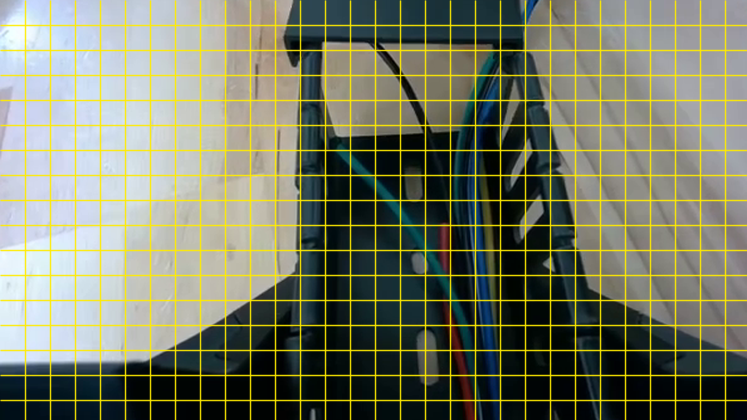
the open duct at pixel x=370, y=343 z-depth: 102 mm
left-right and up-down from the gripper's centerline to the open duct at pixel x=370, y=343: 14 mm to the left / 11 mm down
